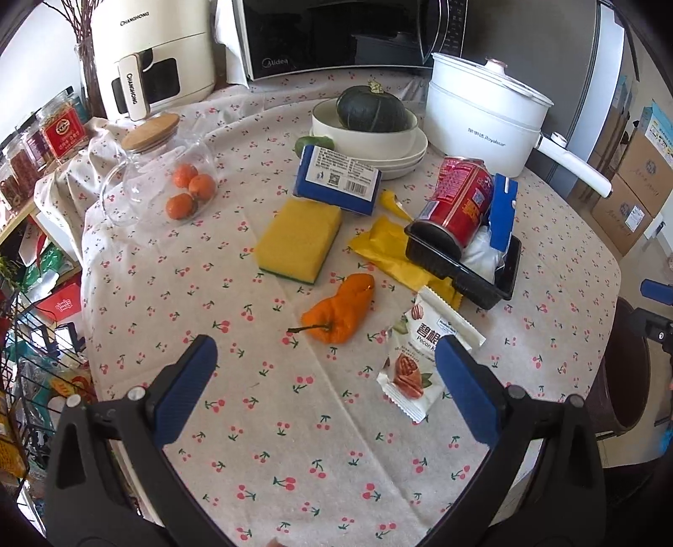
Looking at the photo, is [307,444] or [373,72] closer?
[307,444]

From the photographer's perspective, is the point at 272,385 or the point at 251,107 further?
the point at 251,107

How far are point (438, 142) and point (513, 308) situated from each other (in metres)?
0.288

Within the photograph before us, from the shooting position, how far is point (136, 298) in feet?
0.737

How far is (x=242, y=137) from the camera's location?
1.216 feet

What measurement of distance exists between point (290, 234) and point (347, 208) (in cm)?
6.8

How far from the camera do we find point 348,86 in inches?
15.02

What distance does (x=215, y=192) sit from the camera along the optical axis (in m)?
0.318

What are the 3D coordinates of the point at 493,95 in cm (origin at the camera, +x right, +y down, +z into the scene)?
(22.8, -23.1, 23.8)

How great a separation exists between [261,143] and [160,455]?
0.429 metres

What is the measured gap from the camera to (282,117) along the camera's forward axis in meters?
0.381

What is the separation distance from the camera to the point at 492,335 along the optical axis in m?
0.201

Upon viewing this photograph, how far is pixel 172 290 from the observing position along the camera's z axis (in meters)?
0.232

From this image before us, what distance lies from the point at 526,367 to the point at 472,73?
14.19 inches

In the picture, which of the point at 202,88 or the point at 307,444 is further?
the point at 202,88

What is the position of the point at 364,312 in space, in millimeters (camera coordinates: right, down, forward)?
(32, 39, 210)

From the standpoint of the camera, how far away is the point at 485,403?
6.1 cm

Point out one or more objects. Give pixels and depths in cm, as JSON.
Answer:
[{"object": "white pecan snack wrapper", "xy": [425, 358], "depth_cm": 18.9}, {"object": "black tray", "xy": [500, 278], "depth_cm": 19.1}, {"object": "green squash", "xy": [370, 126], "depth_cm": 28.4}, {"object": "red can", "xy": [458, 206], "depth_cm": 17.6}, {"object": "orange pepper", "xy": [340, 311], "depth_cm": 19.5}, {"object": "yellow wrapper", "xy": [387, 248], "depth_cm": 25.0}]
